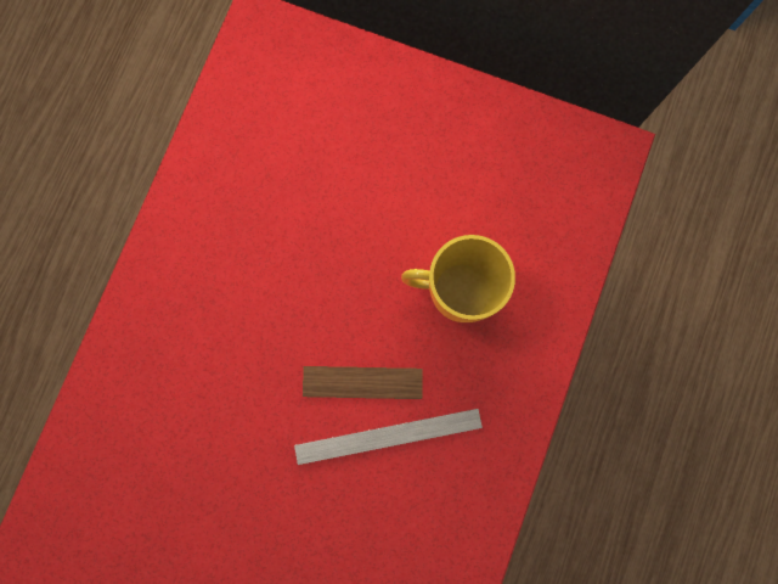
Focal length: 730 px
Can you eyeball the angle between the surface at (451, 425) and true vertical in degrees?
90
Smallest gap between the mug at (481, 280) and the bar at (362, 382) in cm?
6
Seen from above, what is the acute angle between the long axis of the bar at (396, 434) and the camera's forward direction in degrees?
80
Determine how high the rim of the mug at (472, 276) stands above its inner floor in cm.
10
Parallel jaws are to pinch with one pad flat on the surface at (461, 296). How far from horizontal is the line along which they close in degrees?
90
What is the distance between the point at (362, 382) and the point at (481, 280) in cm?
17
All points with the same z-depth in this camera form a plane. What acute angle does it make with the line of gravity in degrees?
82
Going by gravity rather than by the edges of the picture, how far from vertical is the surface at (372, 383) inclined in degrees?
90
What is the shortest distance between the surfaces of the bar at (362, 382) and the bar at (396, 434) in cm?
2
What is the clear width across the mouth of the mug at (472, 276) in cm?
8
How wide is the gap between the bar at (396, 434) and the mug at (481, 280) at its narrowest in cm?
9
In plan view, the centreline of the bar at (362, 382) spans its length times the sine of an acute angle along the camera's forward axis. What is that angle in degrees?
1
